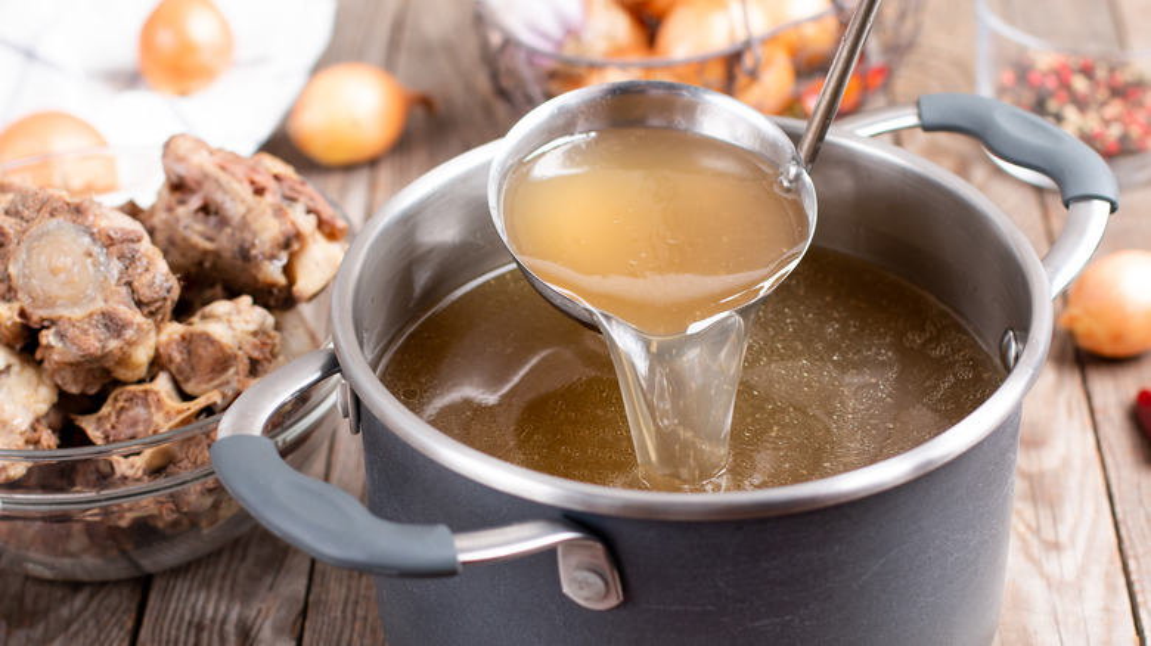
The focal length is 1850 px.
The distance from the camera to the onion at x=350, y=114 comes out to 89 cm.
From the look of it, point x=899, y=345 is 64 cm from the camera.
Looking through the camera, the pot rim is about 50 cm away.
